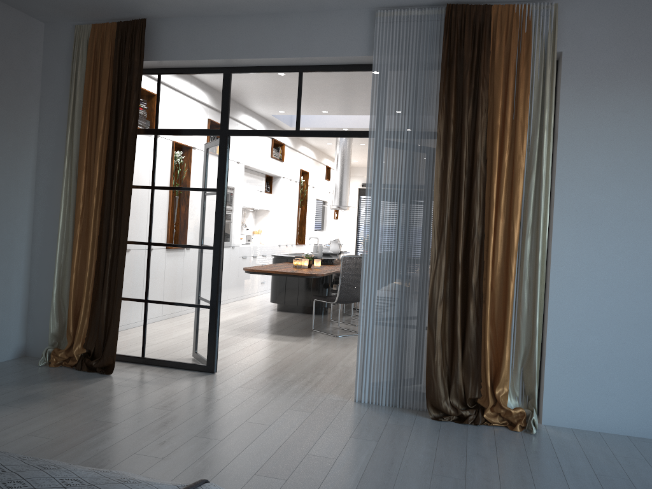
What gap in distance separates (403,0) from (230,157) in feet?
18.0

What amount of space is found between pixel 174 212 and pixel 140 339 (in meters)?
1.21

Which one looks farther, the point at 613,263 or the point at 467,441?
the point at 613,263

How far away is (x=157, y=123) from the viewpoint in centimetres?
515

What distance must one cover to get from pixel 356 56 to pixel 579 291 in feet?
8.01

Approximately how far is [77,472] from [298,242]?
1177cm

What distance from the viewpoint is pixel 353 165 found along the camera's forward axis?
56.0ft

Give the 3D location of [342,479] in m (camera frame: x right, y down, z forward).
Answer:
(0.09, 1.32, 2.99)

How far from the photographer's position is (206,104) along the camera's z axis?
503 centimetres

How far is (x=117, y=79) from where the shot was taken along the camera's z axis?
4910 millimetres

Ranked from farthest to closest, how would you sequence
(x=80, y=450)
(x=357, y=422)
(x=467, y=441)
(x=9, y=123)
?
(x=9, y=123), (x=357, y=422), (x=467, y=441), (x=80, y=450)

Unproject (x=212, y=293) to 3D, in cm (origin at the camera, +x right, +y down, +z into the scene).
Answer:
(-100, 56, 497)

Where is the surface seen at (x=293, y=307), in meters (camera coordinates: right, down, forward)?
(-0.51, 1.23, 8.88)

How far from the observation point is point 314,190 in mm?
14290

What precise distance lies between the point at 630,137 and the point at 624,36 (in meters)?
0.71

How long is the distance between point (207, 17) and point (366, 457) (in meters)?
3.69

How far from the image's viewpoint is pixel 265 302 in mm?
9932

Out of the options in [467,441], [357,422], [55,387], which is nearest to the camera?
[467,441]

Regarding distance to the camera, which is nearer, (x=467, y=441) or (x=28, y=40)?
(x=467, y=441)

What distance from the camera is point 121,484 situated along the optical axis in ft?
5.81

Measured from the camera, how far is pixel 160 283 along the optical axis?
5116 mm

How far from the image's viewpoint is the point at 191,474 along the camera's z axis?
2.95 metres

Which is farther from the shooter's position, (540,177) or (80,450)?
(540,177)
